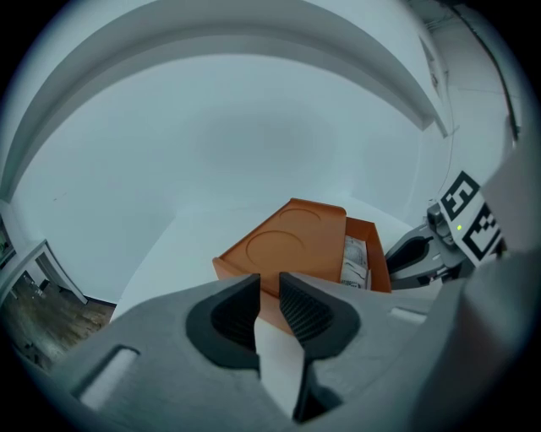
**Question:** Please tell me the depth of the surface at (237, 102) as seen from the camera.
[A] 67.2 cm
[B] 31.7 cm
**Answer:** B

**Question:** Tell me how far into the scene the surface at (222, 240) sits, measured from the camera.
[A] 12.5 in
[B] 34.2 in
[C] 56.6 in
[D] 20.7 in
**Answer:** A

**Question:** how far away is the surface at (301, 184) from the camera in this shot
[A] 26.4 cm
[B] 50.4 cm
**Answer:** B

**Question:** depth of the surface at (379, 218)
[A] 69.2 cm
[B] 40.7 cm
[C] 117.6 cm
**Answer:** B

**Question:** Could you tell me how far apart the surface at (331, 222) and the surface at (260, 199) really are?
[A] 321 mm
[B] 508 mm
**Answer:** A

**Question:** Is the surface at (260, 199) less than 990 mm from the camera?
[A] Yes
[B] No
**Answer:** A

